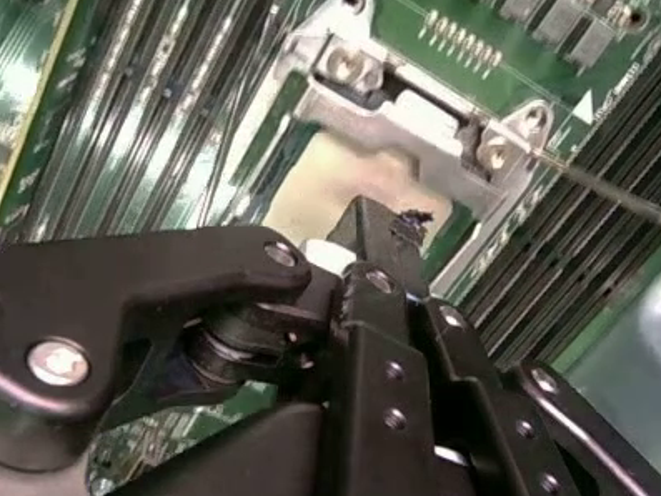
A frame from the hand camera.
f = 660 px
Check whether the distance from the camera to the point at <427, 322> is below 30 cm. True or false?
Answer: True
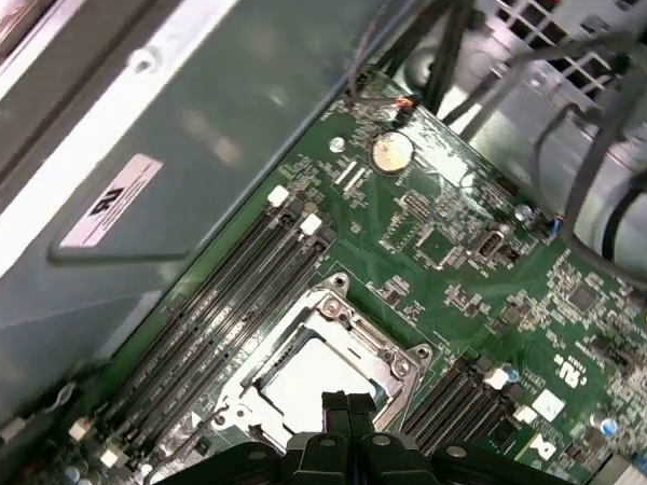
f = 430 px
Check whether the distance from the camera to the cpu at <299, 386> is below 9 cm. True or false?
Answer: False
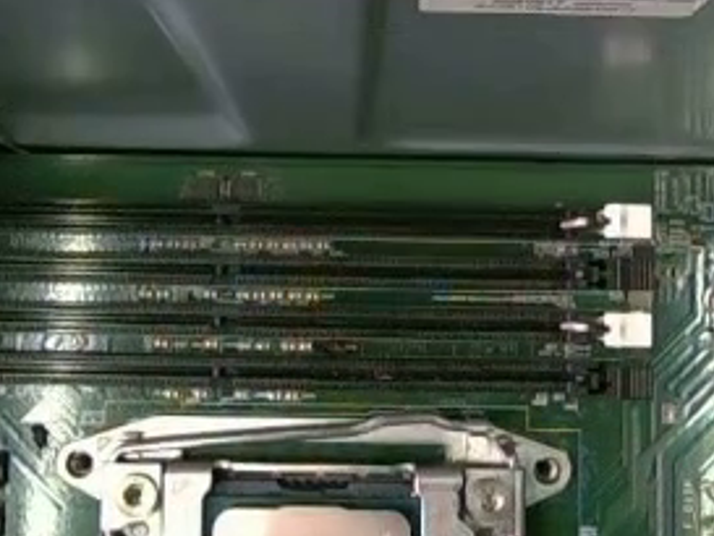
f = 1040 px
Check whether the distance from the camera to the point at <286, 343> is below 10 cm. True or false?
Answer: False
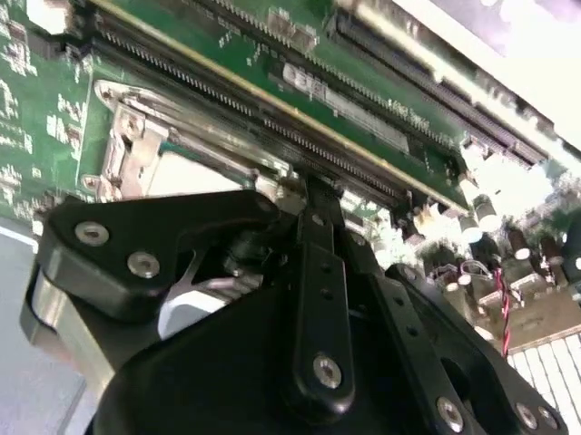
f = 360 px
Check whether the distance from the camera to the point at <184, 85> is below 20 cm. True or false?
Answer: True
